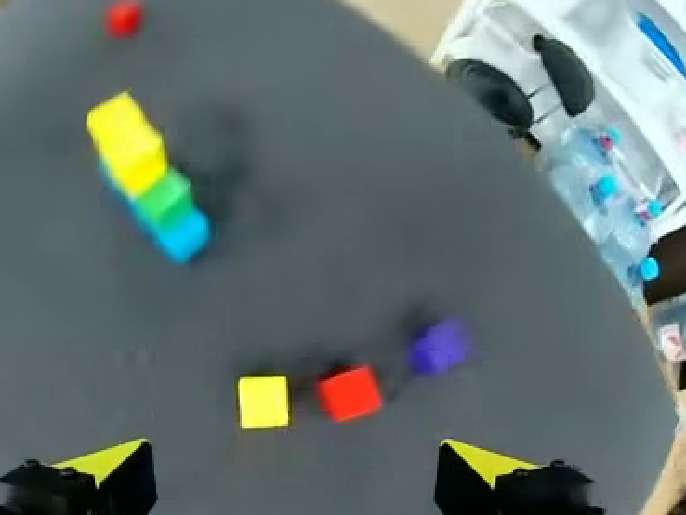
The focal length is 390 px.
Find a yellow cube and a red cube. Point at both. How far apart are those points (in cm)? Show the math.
Yellow cube: pixel (263, 395), depth ≈ 24.6 cm
Red cube: pixel (348, 395), depth ≈ 25.6 cm
Offset across the image ≈ 5.6 cm
Depth offset = 25.6 − 24.6 = 1.0 cm
Straight-line distance = √(offset across the image² + depth offset²) = √(5.6² + 1.0²) = 5.7 cm
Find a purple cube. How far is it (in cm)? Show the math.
Pixel: (443, 348)
Edges: (411, 362), (468, 334)
Apparent size = √((468 − 411)² + (362 − 334)²) = 64 px
Physical size ≈ 4.9 cm
Depth = focal length × physical size / apparent size = 390 × 4.9 / 64 = 29.9 cm
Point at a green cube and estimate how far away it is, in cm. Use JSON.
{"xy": [168, 201], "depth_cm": 23.7}
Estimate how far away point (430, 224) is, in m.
0.337
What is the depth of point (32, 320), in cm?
25.7
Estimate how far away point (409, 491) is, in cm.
27.5
